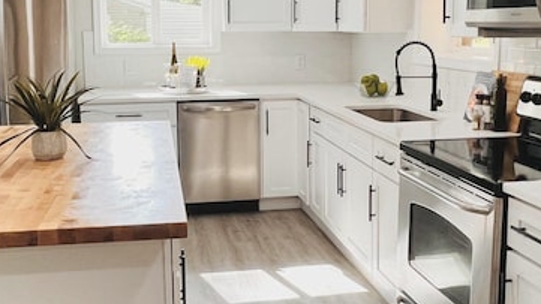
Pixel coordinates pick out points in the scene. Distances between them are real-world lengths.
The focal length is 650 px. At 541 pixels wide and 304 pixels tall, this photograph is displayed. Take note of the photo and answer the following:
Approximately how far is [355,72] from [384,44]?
634 mm

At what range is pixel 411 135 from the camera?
2942 mm

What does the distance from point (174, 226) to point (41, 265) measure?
14.7 inches

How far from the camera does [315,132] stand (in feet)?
14.4

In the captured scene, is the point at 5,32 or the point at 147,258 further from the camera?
the point at 5,32

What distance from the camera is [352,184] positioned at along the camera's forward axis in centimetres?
364

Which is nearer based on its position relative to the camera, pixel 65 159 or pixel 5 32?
pixel 65 159

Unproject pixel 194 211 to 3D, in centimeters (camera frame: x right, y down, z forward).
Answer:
(-57, 44, 480)

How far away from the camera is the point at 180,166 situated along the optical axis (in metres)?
4.61

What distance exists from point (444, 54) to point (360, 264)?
53.9 inches

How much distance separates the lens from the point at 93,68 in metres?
4.99

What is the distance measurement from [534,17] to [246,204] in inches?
114

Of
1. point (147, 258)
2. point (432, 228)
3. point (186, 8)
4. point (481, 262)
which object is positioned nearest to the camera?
point (147, 258)

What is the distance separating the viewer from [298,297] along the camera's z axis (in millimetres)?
3399

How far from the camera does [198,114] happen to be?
4561mm

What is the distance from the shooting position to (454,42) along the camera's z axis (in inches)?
155

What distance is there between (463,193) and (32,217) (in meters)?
1.44

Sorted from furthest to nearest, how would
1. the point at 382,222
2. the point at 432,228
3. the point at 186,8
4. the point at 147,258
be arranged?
the point at 186,8 → the point at 382,222 → the point at 432,228 → the point at 147,258

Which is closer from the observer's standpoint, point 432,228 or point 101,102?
point 432,228

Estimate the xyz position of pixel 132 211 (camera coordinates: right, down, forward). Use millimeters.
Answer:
(-377, 163, 1752)

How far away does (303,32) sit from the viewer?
5.16m

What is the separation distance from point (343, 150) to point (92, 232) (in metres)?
2.34

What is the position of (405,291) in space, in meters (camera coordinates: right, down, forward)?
(0.58, 0.60, 2.89)
